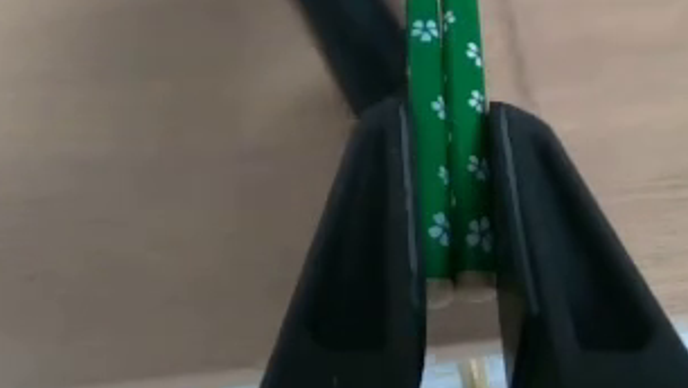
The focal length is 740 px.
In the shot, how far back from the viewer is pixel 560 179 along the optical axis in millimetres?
100

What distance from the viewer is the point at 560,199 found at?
99 millimetres

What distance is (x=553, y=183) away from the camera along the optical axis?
101 mm

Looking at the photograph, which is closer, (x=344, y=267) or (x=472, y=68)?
(x=344, y=267)

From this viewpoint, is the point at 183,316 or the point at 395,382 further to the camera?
the point at 183,316

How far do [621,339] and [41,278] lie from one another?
0.393 ft

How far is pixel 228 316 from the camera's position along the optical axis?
0.507 ft

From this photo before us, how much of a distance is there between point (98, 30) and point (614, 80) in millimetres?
127

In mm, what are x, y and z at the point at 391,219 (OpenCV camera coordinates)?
(6, 3, 97)

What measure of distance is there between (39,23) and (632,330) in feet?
0.517

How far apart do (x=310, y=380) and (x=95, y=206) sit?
101mm

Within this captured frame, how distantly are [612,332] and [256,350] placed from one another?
0.086 metres

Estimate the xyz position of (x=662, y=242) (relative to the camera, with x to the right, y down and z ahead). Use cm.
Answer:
(7.0, 1.1, 15.8)

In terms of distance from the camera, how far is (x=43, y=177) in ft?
0.547

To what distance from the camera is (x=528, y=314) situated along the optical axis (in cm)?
8.6

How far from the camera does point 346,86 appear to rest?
171 millimetres

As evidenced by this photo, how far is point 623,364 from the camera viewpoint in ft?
0.252

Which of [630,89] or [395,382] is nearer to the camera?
[395,382]

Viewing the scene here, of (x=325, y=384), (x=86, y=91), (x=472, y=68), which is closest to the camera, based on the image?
(x=325, y=384)

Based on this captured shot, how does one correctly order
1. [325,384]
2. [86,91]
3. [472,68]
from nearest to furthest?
1. [325,384]
2. [472,68]
3. [86,91]

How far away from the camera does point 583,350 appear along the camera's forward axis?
78 millimetres

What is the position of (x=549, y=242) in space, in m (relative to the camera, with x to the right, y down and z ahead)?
(0.026, 0.006, 0.092)

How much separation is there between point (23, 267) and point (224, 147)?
48mm
